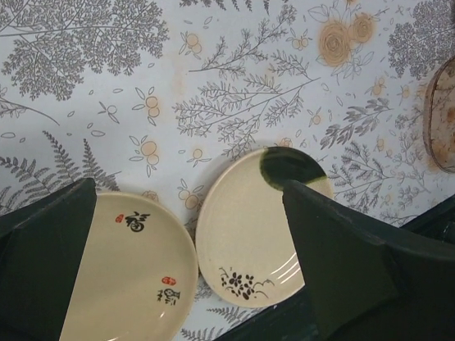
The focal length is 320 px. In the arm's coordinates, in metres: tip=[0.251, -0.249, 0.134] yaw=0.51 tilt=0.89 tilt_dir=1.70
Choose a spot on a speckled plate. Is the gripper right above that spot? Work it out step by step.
Speckled plate: pixel (448, 113)
Spot straight below the gripper: (130, 161)
Gap right in the picture ≈ 0.400 m
Gap up in the picture ≈ 0.047 m
Picture right, in the arm's axes = (cos(yaw), sin(yaw)) = (cos(0.51), sin(0.51)) = (0.873, 0.488)
Picture up, in the arm's axes = (-sin(yaw), cos(yaw)) = (-0.488, 0.873)
Move = gap right · picture right + gap up · picture up = 0.400 · (0.873, 0.488) + 0.047 · (-0.488, 0.873) = (0.326, 0.236) m
Goal = tip + move = (0.251, -0.249) + (0.326, 0.236) = (0.577, -0.013) m
Distance to move = √(0.326² + 0.236²) = 0.402 m
Lined up (within 0.02 m)? 0.402 ≥ 0.02, so no
